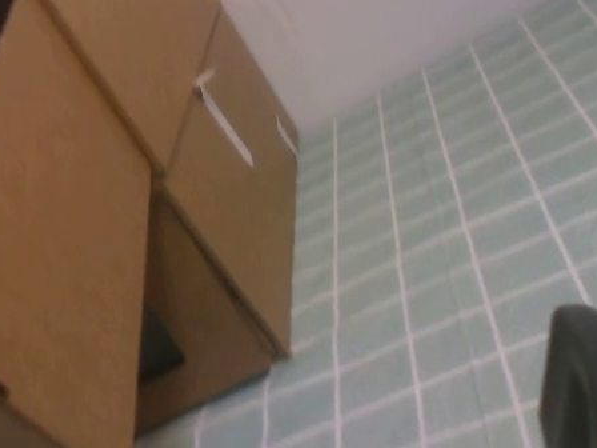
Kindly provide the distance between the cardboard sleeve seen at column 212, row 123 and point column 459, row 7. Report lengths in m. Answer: 0.324 meters
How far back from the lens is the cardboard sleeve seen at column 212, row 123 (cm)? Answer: 58.4 centimeters
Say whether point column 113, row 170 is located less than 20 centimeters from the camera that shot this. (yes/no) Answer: No
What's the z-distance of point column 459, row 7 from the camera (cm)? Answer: 78.1 centimeters
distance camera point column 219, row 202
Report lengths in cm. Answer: 52.7 centimeters
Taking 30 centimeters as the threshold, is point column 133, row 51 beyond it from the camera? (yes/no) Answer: Yes
